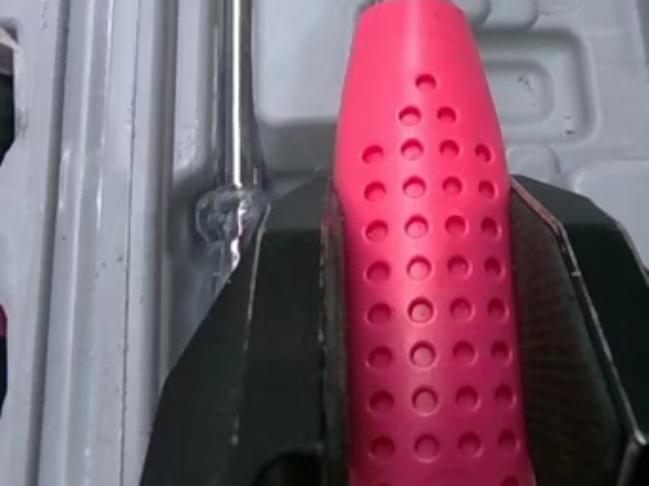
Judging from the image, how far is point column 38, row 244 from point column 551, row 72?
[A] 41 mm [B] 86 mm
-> [B]
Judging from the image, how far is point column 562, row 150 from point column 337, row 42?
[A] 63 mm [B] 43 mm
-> [B]
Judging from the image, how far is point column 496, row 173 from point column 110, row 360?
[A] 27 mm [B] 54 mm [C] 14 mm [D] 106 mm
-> [B]
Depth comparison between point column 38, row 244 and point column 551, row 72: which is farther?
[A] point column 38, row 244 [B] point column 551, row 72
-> [B]
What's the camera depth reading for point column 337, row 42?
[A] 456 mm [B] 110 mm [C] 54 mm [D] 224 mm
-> [B]
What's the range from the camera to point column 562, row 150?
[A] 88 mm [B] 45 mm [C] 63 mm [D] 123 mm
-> [D]
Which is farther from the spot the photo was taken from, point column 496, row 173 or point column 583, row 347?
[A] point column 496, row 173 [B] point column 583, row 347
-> [A]
